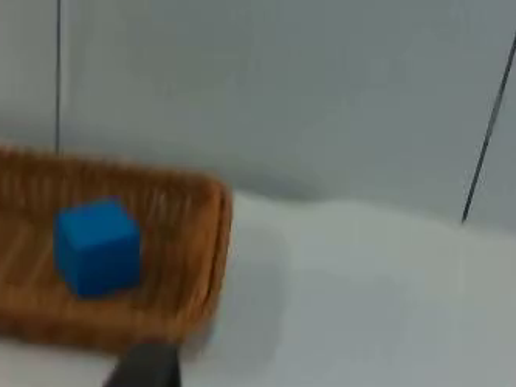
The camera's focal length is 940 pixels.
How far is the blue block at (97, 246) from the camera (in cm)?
71.0
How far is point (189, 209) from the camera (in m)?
0.78
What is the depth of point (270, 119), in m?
0.87
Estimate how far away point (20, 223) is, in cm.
78.1
